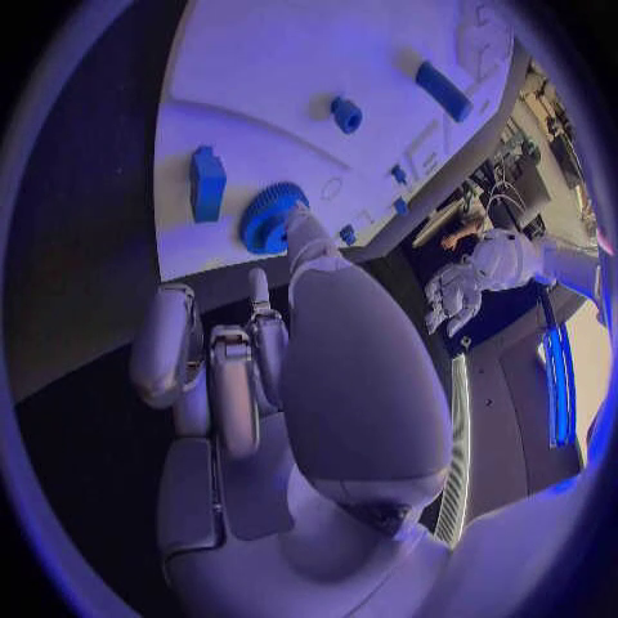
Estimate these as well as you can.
**Question:** Distance from camera to pixel column 362, row 201 minus distance to pixel column 408, row 134: what is it?
**Answer:** 8.0 cm

**Question:** how far away is pixel column 260, row 191 from the camera in this shot
**Answer:** 11.2 cm

**Question:** Which one is closer to the lens, pixel column 252, row 236 or pixel column 399, row 192, in this image?
**Answer:** Pixel column 252, row 236

**Question:** As seen in the photo, which lies farther from the camera: pixel column 363, row 245 or pixel column 269, row 272?
**Answer:** Pixel column 363, row 245

